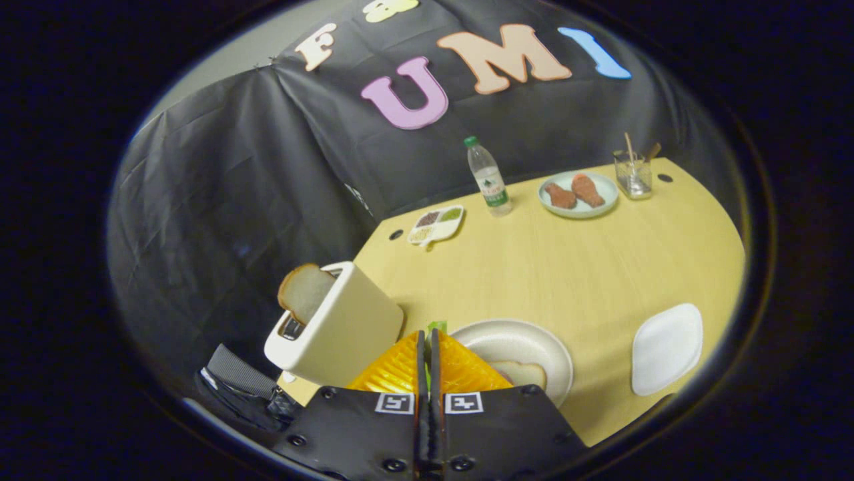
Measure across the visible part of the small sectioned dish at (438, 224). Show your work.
Actual size ≈ 17.6 cm
Edges: (409, 235), (464, 216)
Size in the image = √((464 - 409)² + (235 - 216)²) = 58 px
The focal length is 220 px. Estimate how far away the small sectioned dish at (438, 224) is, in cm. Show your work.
Depth = focal length · actual size / size in the image = 220 · 17.6 / 58 = 66.8 cm
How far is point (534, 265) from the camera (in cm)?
38.6
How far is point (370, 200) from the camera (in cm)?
99.1
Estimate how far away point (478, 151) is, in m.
0.469
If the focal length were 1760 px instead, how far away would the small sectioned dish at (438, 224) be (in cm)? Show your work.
Depth = focal length · actual size / size in the image = 1760 · 17.6 / 58 = 534.1 cm
